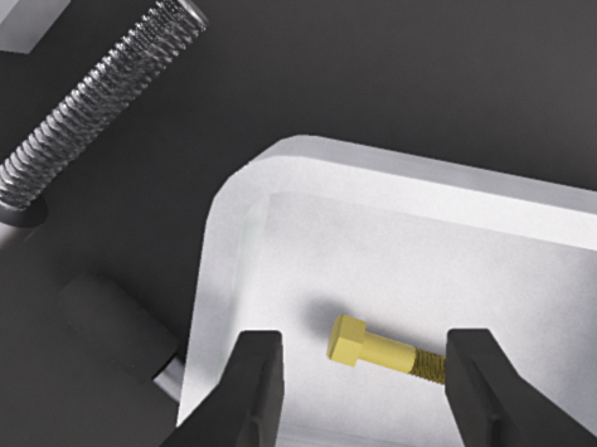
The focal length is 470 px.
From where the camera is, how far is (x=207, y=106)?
0.422 ft

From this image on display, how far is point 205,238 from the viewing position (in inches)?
3.66

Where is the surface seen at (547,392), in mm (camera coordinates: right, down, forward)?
(75, 51, 140)

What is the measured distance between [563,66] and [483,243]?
0.171 feet

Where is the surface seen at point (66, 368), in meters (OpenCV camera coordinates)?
(-0.071, 0.044, 0.155)

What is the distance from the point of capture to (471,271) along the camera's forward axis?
5.17 inches

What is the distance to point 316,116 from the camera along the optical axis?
127mm

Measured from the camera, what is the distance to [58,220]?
0.466ft

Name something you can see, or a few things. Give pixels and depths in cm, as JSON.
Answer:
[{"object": "tray", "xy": [547, 304], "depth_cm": 13.2}, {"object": "bolt", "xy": [380, 351], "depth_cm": 13.0}]

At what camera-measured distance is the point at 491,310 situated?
134mm

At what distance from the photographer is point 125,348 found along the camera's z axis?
134 mm

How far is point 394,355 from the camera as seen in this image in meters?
0.130

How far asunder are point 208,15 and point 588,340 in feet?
0.463
